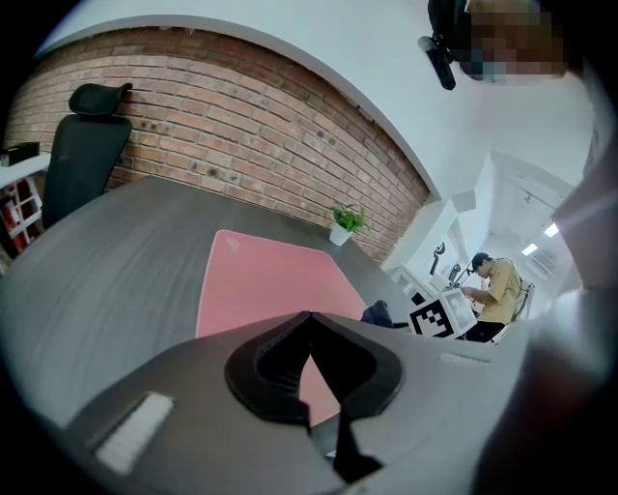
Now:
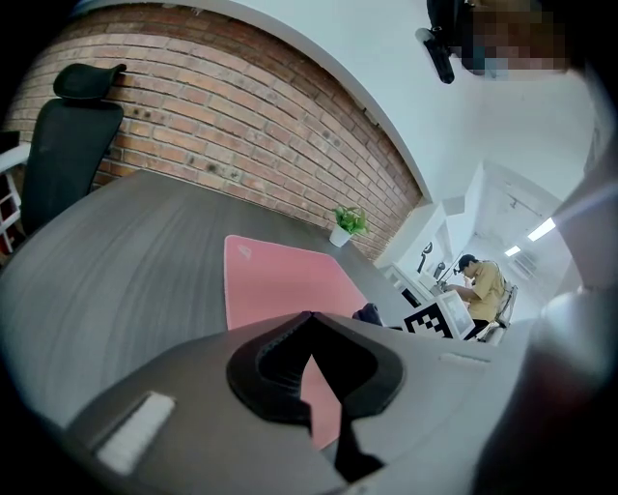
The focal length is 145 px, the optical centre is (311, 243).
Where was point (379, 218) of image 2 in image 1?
[384, 217]
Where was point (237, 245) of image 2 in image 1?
[226, 238]
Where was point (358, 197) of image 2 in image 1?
[360, 196]
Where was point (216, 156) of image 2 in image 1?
[216, 161]
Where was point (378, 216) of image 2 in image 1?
[383, 214]
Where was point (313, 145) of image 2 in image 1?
[308, 145]
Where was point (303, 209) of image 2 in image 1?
[303, 209]
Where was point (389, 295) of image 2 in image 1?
[388, 293]
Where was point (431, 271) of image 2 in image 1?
[445, 273]
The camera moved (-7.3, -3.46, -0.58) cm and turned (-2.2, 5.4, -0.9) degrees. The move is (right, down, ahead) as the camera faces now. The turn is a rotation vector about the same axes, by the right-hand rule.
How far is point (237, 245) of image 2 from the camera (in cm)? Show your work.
Match in image 1: (226, 238)
Lens distortion: too large to triangulate
Depth ≈ 34.2 cm
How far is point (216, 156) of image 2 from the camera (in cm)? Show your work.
Match in image 1: (216, 161)
Lens distortion: too large to triangulate
Depth ≈ 47.0 cm
